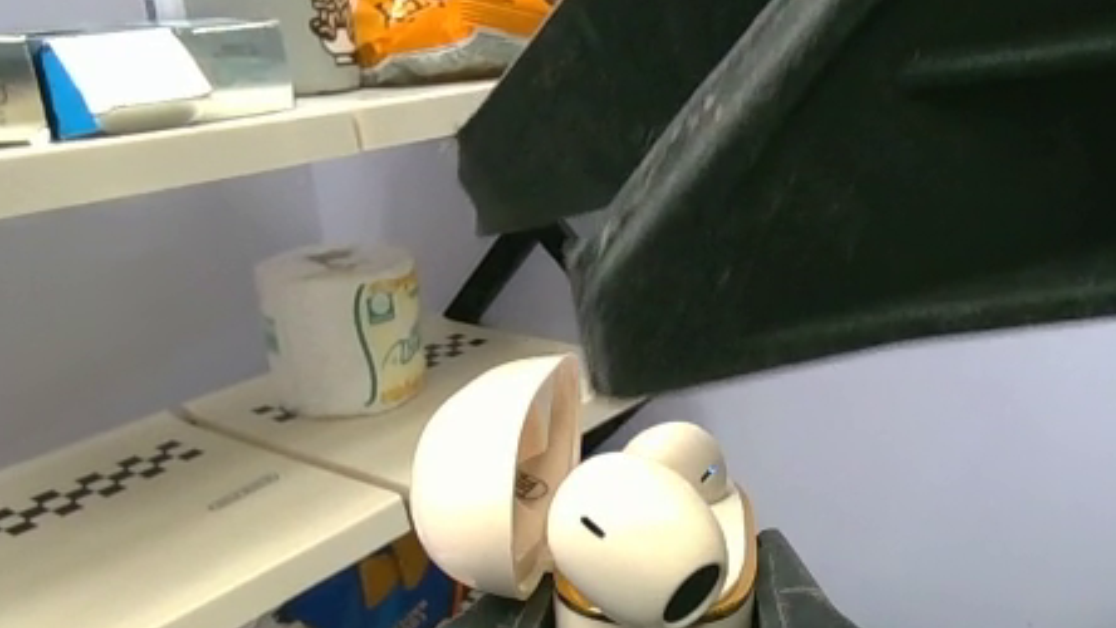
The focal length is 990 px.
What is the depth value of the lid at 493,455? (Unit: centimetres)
10.0 cm

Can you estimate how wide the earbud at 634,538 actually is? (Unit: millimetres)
20 mm

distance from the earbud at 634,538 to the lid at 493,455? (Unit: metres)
0.017 m

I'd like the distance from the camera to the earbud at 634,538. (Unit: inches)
3.9 in

